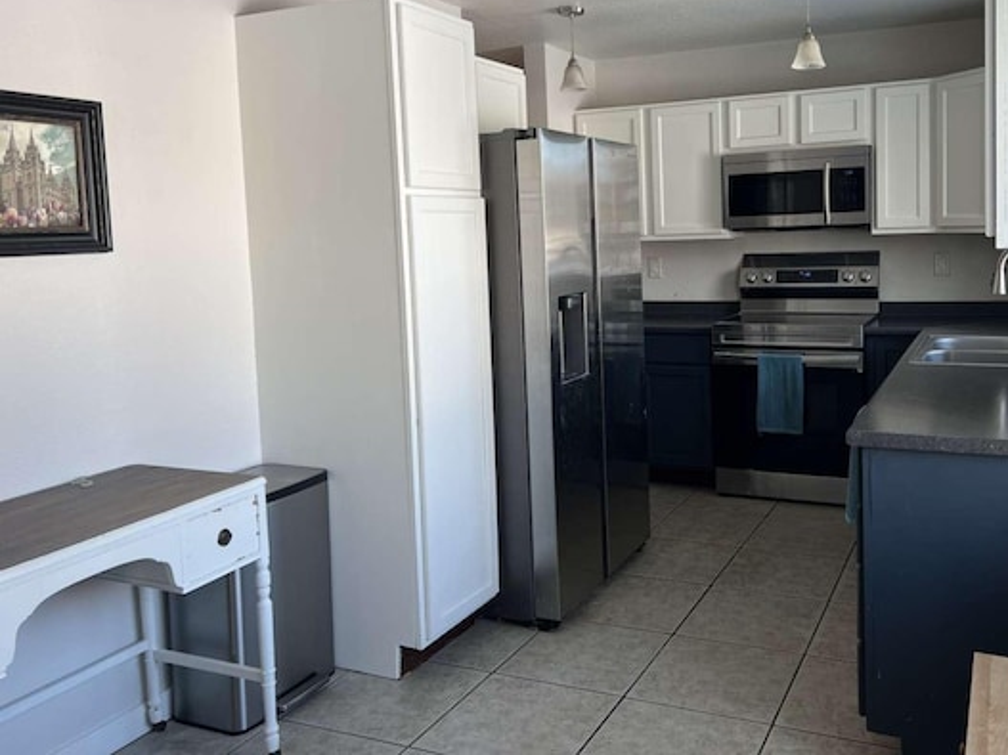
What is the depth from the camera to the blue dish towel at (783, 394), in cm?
447.3
